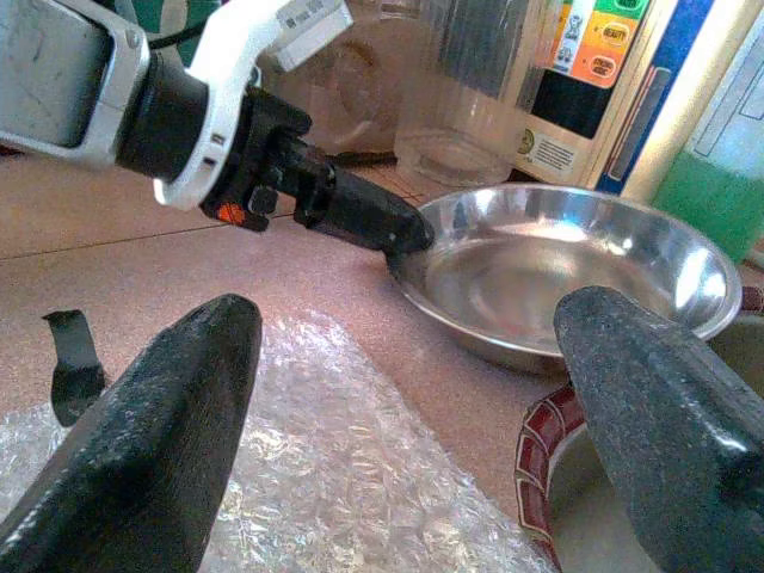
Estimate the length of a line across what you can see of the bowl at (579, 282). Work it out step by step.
Actual size ~ 15.4 cm
Opposite edges: (393, 267), (740, 296)
Size in pixels = sqrt((740 - 393)**2 + (296 - 267)**2) = 348 px
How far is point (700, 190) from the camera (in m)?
0.271
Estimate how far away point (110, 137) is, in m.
0.164
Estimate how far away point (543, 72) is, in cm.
34.1
